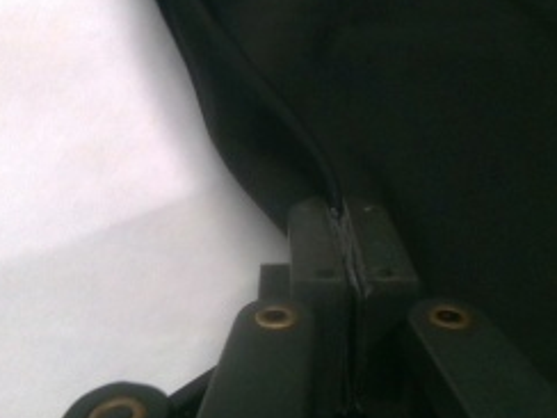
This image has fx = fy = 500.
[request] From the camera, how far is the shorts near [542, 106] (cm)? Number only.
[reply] 16.6
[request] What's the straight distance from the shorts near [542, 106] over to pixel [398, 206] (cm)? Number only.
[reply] 7.7
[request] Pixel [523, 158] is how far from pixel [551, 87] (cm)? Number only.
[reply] 3.3
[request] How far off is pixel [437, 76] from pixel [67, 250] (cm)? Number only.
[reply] 12.0
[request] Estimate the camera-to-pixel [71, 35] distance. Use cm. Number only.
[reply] 13.5
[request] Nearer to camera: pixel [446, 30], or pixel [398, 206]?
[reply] pixel [398, 206]
